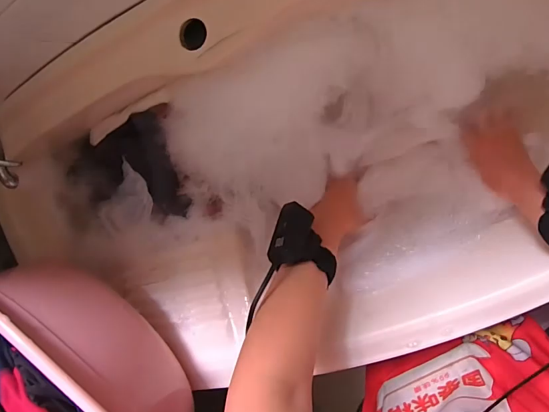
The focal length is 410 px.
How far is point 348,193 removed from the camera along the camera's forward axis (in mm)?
532

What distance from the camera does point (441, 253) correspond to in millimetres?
507

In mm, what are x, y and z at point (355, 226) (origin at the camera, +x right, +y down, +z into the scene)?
(107, 28, 548)

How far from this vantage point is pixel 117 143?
57.6 centimetres

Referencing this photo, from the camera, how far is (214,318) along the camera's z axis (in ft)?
1.85

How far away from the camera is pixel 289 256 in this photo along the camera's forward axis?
1.387ft

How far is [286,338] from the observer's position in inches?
14.48

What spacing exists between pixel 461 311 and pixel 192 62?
0.41 m

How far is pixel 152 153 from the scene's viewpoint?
56.5cm

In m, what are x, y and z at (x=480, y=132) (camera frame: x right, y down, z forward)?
(0.252, -0.087, 0.453)

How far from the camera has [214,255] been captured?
1.894 ft

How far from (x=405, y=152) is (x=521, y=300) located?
23.8 cm

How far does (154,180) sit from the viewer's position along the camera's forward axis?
1.892 ft

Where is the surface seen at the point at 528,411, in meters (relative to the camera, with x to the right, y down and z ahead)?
(0.295, 0.292, 0.417)

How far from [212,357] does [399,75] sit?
0.46m

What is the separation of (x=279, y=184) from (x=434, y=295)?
244 millimetres
